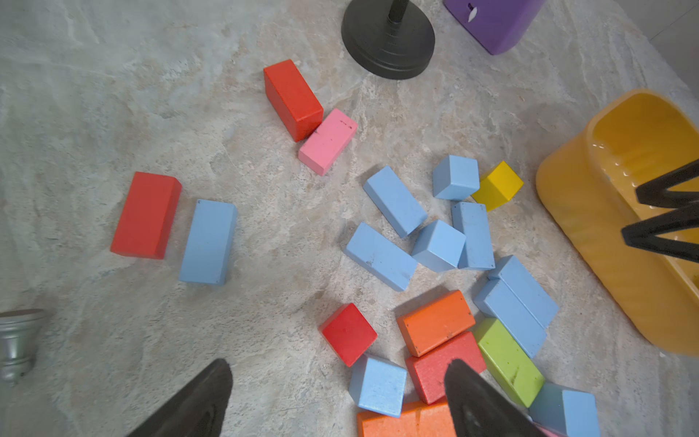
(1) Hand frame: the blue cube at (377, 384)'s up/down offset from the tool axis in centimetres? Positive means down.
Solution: +7.2
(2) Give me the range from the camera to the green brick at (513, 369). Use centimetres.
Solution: 19.5
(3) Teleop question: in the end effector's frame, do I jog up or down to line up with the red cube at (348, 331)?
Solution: down
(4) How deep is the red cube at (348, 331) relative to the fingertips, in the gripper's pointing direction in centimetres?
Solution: 5.6
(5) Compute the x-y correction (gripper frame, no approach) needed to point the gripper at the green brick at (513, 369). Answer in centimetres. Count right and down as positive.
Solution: (+13.9, +9.5)
